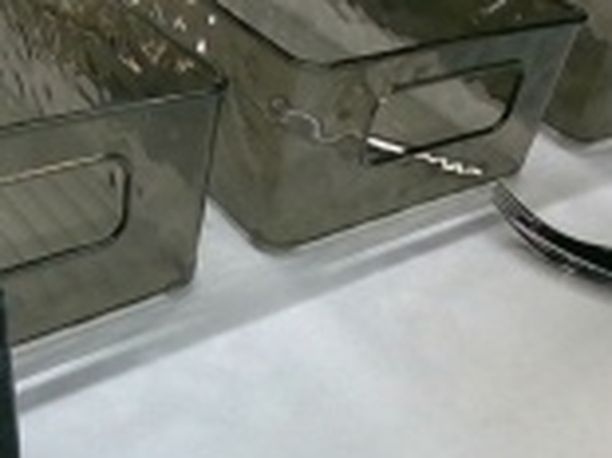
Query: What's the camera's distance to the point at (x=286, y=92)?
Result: 27.8 cm.
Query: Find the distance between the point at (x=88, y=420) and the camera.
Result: 23.5 cm.
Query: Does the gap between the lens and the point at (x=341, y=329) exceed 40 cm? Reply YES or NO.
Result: NO.
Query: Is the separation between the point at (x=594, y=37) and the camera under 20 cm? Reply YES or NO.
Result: NO.
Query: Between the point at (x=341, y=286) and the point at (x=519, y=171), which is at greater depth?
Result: The point at (x=519, y=171).
